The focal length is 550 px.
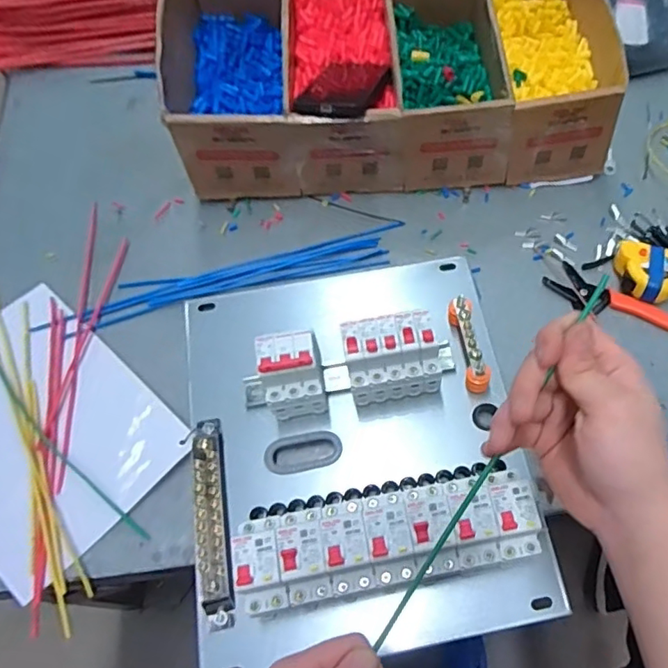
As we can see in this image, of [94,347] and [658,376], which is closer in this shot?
[658,376]

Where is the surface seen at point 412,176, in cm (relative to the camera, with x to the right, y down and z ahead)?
(10.4, -19.3, 72.5)

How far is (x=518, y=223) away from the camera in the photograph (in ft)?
2.279

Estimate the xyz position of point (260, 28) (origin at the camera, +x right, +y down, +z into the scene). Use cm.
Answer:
(-9.1, -42.2, 89.0)

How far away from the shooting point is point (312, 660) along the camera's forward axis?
308mm

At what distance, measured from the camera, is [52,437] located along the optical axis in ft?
2.020

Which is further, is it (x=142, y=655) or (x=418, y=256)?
(x=142, y=655)

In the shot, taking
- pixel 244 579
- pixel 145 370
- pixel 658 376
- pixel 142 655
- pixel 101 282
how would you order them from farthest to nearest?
pixel 142 655 > pixel 101 282 > pixel 145 370 > pixel 658 376 > pixel 244 579

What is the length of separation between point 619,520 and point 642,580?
0.040 m

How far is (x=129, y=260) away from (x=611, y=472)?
62.4cm

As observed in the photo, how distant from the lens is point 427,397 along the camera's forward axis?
57.1 cm

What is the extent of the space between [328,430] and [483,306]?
0.229 meters

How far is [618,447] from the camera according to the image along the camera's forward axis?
0.277 metres

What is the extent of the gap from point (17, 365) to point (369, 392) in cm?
39.1

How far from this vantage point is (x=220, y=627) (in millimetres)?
476

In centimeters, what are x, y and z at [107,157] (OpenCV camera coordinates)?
(-28.5, -22.1, 83.3)

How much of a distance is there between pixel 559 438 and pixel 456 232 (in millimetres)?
414

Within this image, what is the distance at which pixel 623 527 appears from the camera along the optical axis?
0.937ft

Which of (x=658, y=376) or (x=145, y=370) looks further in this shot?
(x=145, y=370)

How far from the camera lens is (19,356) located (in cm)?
67.5

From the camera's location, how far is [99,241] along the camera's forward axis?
75.9 cm

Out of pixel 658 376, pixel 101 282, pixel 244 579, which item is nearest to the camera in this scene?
pixel 244 579

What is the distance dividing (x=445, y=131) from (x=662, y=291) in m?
0.309
